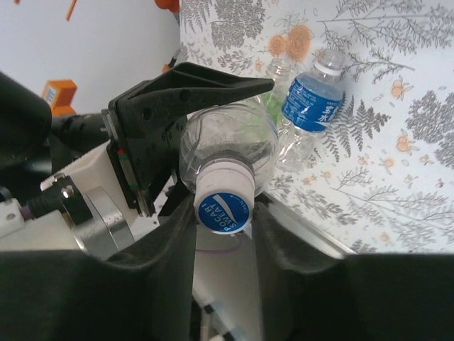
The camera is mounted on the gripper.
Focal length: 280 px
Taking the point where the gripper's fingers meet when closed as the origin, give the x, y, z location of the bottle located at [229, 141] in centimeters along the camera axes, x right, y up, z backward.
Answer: (0.2, 3.6, -2.2)
